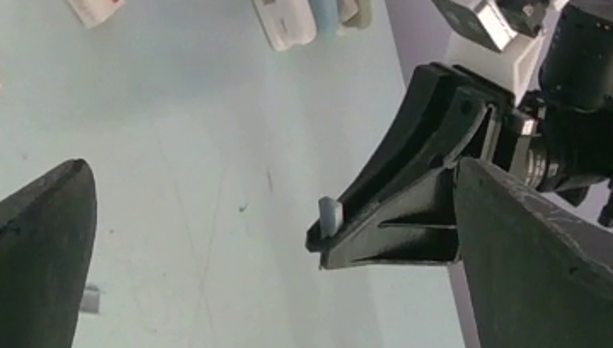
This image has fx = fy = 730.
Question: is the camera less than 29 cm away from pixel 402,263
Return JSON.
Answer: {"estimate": false}

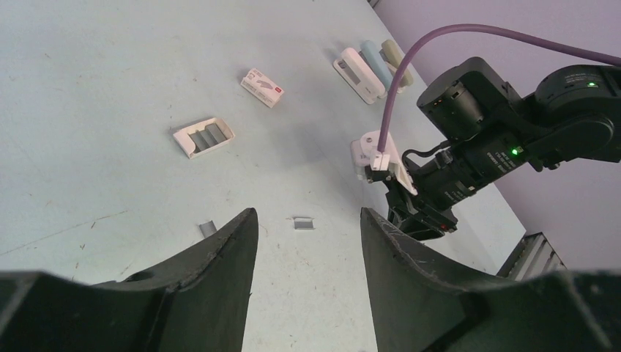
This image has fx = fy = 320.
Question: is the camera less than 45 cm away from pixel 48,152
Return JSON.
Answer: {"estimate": true}

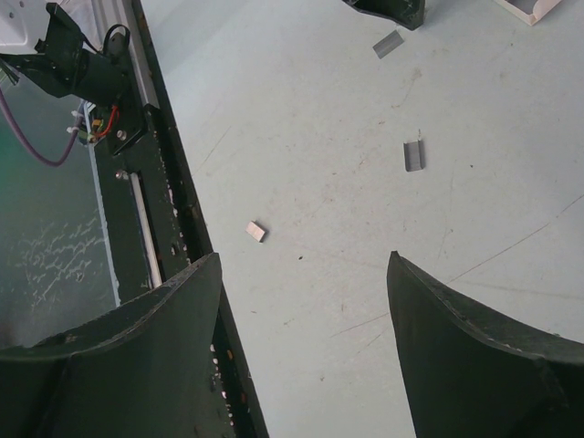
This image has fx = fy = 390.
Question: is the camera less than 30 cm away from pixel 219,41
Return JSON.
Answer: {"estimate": false}

